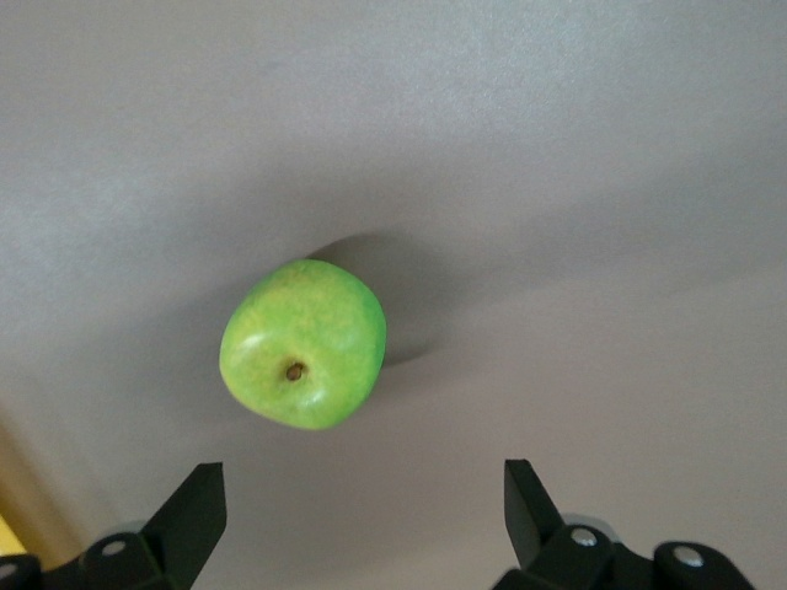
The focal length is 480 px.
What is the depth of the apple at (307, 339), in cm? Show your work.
Real span ≈ 8.1 cm
Edge pixels: (268, 419), (343, 269)
Span in pixels = √((343 - 268)² + (419 - 269)²) = 168 px
Distance = focal length · real span / span in pixels = 480 · 8.1 / 168 = 23.1 cm
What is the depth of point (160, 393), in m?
0.30
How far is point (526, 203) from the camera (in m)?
0.25
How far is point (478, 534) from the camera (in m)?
0.33
